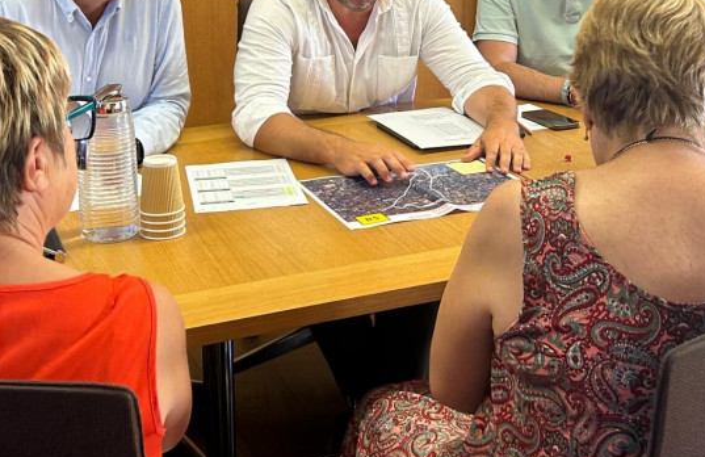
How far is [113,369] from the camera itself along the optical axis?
120cm

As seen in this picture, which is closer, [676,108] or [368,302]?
[676,108]

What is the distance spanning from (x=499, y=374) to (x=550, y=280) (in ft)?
0.51

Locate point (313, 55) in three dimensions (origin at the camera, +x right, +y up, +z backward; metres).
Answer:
(-0.10, 0.44, -2.90)

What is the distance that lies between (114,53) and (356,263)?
1202 millimetres

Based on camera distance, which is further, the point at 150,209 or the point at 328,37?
the point at 328,37

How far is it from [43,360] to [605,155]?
70cm

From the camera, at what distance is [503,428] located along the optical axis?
1404mm

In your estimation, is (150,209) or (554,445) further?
(150,209)

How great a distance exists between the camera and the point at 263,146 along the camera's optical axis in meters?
2.52

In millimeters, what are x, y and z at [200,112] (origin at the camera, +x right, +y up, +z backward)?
(-571, 437, -4325)

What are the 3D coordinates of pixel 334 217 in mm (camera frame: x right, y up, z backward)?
(-33, 22, -2127)

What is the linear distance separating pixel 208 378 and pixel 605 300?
3.27ft

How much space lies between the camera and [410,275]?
6.13 feet

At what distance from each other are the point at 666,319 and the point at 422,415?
0.57m

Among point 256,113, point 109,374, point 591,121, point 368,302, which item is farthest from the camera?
point 256,113

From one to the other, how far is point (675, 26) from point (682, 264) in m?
0.29

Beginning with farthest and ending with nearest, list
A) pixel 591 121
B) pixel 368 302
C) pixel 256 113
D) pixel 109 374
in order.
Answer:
pixel 256 113 → pixel 368 302 → pixel 591 121 → pixel 109 374

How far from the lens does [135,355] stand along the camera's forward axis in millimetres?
1217

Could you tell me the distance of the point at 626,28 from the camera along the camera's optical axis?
1375mm

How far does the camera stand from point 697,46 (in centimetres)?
135

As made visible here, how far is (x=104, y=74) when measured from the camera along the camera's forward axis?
2857 mm

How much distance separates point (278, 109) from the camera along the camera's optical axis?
2594 mm
